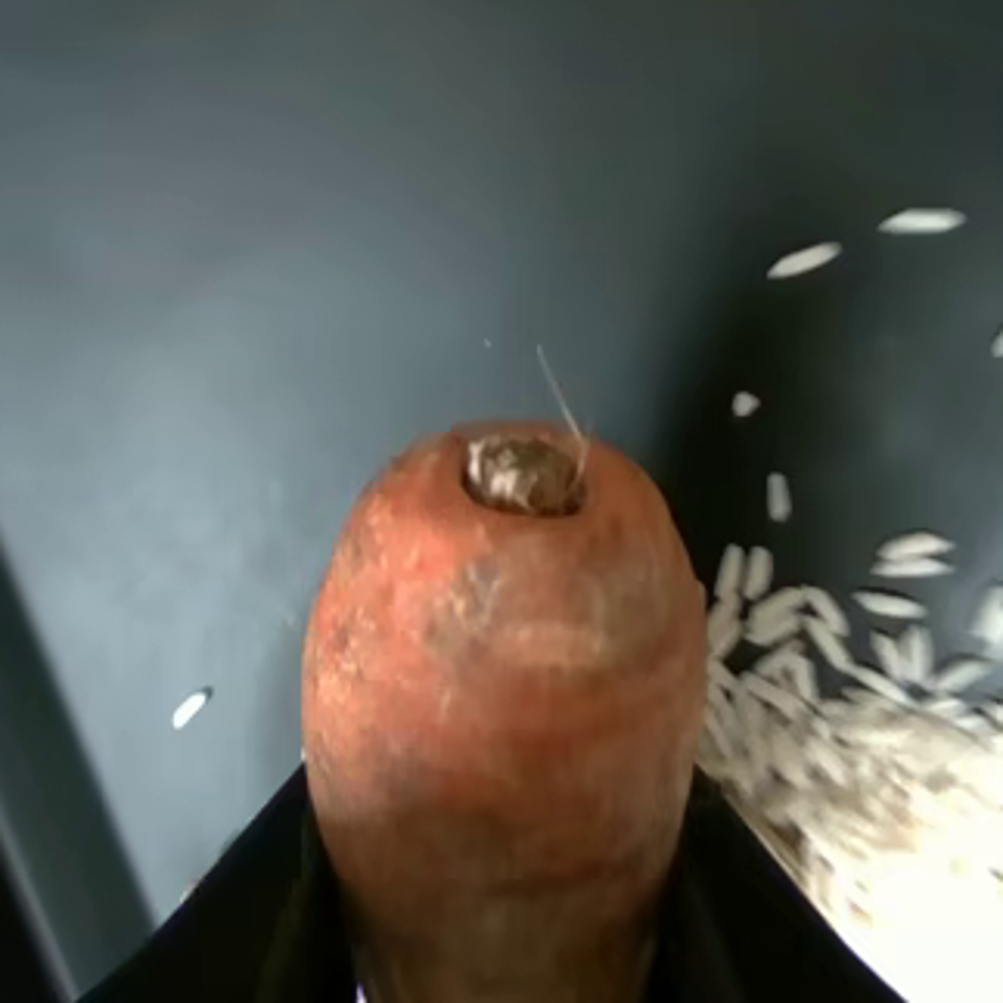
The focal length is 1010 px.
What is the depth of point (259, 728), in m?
0.128
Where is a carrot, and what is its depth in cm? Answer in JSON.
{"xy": [504, 666], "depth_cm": 6.7}
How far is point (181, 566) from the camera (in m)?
0.126
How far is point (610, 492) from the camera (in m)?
0.073
